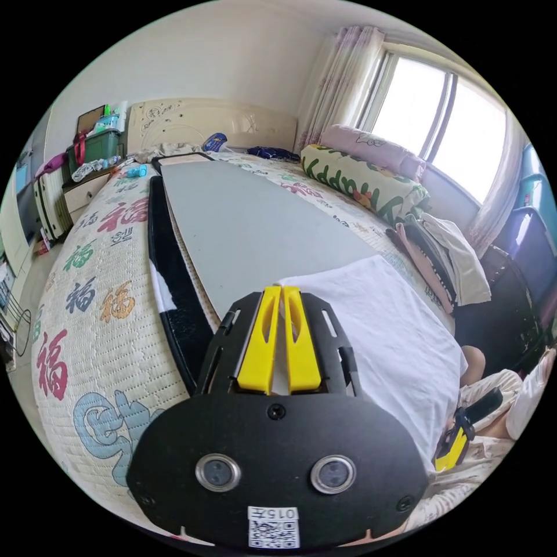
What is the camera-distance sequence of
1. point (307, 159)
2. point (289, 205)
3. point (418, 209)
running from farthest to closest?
1. point (307, 159)
2. point (418, 209)
3. point (289, 205)

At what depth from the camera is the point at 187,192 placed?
2.878 feet

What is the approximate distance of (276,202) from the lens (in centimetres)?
99.6

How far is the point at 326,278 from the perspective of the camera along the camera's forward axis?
55.3cm

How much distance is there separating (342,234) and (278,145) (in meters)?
4.056

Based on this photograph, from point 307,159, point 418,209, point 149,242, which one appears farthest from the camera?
point 307,159

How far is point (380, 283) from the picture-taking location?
621mm

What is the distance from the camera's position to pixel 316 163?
79.39 inches

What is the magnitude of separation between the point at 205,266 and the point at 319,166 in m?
2.391

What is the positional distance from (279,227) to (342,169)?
5.932 ft

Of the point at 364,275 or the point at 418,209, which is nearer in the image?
the point at 364,275

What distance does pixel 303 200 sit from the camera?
115.4 cm

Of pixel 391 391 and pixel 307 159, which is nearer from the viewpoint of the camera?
pixel 391 391

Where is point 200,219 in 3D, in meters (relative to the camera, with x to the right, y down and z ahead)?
(-0.372, -0.304, 0.679)

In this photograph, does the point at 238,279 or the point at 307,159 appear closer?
the point at 238,279

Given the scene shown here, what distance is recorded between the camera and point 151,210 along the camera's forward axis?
668 millimetres

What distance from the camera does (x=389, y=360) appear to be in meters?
0.393

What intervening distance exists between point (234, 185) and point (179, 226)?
702 mm

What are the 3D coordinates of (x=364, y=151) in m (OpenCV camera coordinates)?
(1.152, -1.809, 1.601)

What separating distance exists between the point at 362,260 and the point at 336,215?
0.597 metres

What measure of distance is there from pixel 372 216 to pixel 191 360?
1.979 meters

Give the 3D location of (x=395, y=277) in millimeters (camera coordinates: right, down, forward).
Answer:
(569, -31, 684)

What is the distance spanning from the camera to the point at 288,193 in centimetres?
118.9
